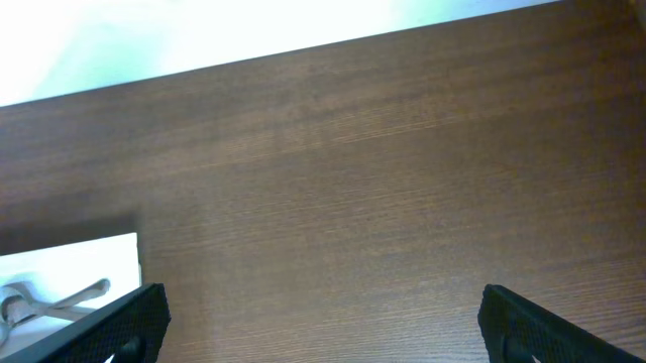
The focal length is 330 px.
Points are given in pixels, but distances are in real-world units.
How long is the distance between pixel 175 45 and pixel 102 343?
0.421 meters

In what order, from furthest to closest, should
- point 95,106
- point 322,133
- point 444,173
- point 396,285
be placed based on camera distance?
1. point 95,106
2. point 322,133
3. point 444,173
4. point 396,285

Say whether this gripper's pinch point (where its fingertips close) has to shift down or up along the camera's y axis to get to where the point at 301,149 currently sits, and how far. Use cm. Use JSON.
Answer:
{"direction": "up", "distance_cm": 7.3}

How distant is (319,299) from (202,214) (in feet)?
0.574

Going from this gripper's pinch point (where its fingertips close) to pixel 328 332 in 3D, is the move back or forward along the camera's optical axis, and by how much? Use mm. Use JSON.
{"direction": "forward", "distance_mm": 261}

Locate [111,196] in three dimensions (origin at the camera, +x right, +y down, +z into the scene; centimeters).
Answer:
(-26.8, 2.0, 41.8)

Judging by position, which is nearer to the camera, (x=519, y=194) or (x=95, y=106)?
(x=519, y=194)

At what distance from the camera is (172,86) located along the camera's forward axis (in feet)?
1.486

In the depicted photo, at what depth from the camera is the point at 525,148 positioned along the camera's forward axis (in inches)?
15.39

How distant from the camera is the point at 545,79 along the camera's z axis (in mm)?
411

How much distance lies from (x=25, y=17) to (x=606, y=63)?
67.5 cm

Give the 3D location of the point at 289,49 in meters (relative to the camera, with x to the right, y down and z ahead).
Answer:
(-0.043, -0.180, 0.451)

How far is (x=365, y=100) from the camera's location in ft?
1.390

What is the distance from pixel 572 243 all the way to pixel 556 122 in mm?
146

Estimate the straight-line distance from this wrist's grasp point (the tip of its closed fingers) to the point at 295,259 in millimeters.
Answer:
292

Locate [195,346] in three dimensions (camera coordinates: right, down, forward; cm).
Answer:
(-14.0, 18.6, 36.4)

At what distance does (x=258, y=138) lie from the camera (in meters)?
0.422

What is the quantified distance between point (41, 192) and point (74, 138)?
3.17 inches

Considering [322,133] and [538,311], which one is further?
[322,133]

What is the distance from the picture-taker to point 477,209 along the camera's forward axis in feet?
1.237

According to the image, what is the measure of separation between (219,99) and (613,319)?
0.519 m

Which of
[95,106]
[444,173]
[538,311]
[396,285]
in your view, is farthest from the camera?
[95,106]

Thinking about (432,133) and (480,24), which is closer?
(432,133)

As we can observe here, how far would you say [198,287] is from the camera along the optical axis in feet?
1.246

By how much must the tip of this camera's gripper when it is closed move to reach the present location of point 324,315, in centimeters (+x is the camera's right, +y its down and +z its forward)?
(0.5, 11.4, 26.6)

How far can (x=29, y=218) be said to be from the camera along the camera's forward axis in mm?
420

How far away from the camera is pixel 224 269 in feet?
1.256
